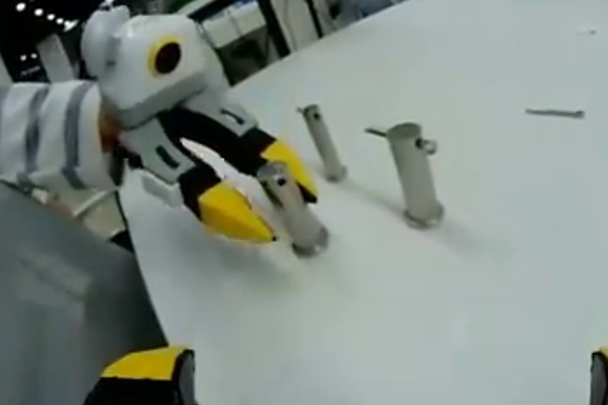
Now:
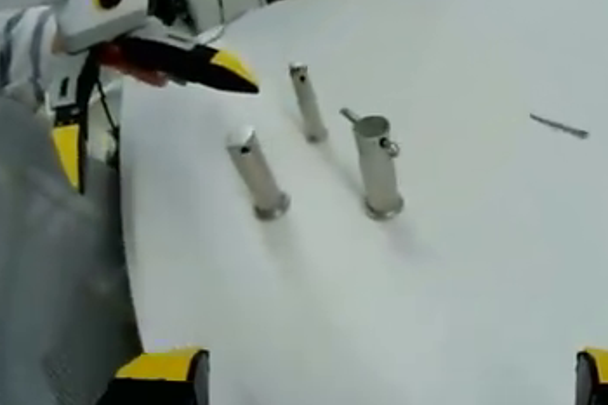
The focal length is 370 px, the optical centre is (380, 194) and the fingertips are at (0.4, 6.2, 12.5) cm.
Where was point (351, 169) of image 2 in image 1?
[384, 188]
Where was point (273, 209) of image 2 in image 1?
[313, 245]
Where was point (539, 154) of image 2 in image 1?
[544, 142]
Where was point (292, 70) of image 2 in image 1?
[304, 111]
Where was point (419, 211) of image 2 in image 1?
[459, 212]
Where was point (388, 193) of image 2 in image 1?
[428, 202]
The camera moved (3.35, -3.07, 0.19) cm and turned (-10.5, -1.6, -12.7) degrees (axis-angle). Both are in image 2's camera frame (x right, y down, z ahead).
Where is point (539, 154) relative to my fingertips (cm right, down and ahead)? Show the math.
Same point in image 1: (544, 142)
Lens distortion: noticeable, but triangulation still works here
With the camera's turn undone = (544, 142) rotated by (10.5, 1.6, 12.7) degrees = (578, 111)
Shift in y = 111 - 154 = -43 px
Pixels from centre = 111 - 194 = -83 px
Depth = (focal length * move down - pixels from centre * move ahead) / shift = (370 * (-3.07) - (-83) * 0.19) / (-43) = (-1135.9 - (-15.77)) / (-43) = -1120.13 / (-43) = 26.0 cm
Right of the camera ≈ 12.0 cm
Down from the camera ≈ -3.0 cm
Offset = (right, down, depth) - fingertips = (12.0, -3.0, 26.0) - (0.4, 6.2, 12.5) = (11.6, -9.2, 13.5) cm
Between the fingers? no
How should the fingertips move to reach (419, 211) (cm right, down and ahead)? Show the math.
Same point in image 1: (459, 212)
Lens distortion: small
With the camera's turn undone = (459, 212) rotated by (10.5, 1.6, 12.7) degrees = (472, 163)
Shift in x = 472 - 419 = 53 px
Pixels from centre = 472 - 380 = 92 px
Depth = (focal length * move right - pixels from centre * move ahead) / shift = (370 * 3.35 - 92 * 0.19) / 53 = (1239.5 - 17.48) / 53 = 1222.02 / 53 = 23.1 cm
Right of the camera = (x - centre x) * depth / focal length = (419 - 380) * 23.1 / 370 = 2.4 cm
Down from the camera = (y - centre y) * depth / focal length = (211 - 194) * 23.1 / 370 = 1.1 cm
Offset = (right, down, depth) - fingertips = (2.4, 1.1, 23.1) - (0.4, 6.2, 12.5) = (2.0, -5.1, 10.6) cm
Between the fingers? no
